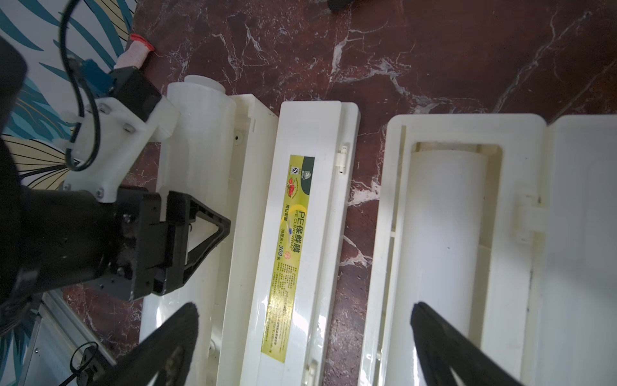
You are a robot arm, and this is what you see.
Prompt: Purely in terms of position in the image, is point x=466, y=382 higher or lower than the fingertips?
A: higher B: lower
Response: B

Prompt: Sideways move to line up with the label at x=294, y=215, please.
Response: 0.5 inches left

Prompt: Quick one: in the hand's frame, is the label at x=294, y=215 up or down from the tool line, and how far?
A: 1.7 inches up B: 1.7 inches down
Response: B

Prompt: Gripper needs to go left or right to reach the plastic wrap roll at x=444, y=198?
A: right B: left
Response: A

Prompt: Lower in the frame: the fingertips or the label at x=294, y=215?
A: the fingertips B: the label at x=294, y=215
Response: A

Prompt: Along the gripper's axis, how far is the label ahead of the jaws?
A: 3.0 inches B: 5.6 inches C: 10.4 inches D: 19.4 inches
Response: B

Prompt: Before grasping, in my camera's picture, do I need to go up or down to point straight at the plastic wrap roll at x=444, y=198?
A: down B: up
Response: B

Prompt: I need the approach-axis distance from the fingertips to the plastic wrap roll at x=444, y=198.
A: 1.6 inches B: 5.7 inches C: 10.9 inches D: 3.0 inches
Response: D

